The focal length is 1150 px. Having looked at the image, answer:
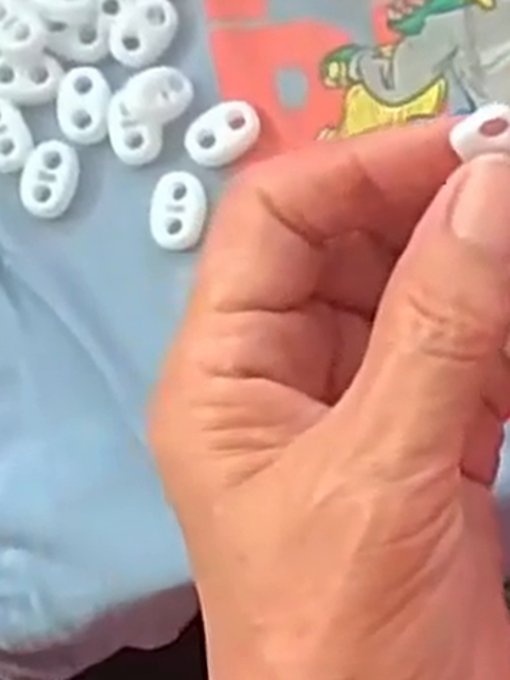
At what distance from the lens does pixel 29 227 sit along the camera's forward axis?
0.350 m

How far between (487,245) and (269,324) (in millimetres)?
43

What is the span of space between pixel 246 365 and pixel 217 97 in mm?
159

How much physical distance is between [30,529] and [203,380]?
0.483 feet

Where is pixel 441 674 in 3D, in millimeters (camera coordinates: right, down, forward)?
(32, 58, 194)

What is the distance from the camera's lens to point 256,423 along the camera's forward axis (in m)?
0.205

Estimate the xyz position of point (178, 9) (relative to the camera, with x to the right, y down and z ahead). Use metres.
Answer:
(-0.022, -0.097, 0.351)

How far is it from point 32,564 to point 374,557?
0.581ft

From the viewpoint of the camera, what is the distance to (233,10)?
1.152 feet

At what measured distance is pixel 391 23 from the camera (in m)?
0.344

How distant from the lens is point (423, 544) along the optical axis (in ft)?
0.611

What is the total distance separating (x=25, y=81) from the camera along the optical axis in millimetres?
355

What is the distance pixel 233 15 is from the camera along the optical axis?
35.1cm

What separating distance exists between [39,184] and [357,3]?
0.352 ft

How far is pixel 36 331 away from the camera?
347mm

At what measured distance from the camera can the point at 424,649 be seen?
189mm

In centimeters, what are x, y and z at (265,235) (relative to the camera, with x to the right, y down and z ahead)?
(0.2, -1.9, 21.3)
